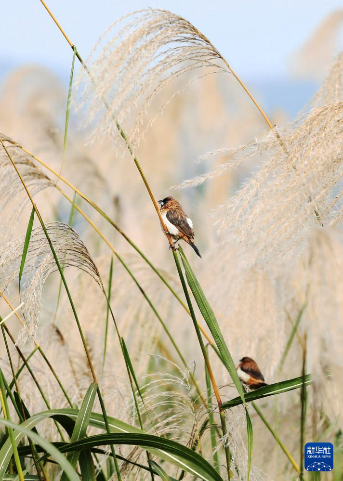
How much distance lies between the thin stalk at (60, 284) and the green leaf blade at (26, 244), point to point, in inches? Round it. That's roughly 8 inches.
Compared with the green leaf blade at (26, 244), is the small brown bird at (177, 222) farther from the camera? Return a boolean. True
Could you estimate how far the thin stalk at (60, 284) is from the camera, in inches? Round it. About 50 inches.
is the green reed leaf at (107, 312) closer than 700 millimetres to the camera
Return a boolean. False
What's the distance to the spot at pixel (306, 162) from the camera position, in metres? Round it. Approximately 1.14 metres.
